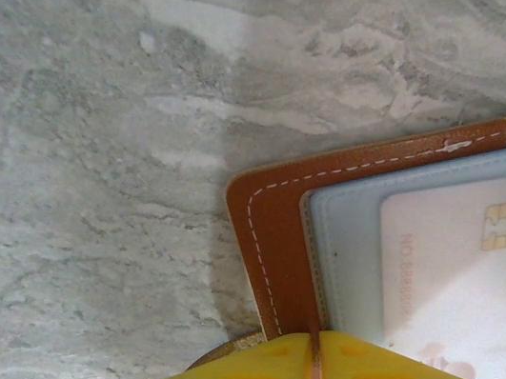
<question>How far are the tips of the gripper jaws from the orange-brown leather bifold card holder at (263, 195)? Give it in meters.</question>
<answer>0.044</answer>
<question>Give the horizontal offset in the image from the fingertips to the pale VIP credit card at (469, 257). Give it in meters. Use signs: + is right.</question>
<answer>0.035</answer>
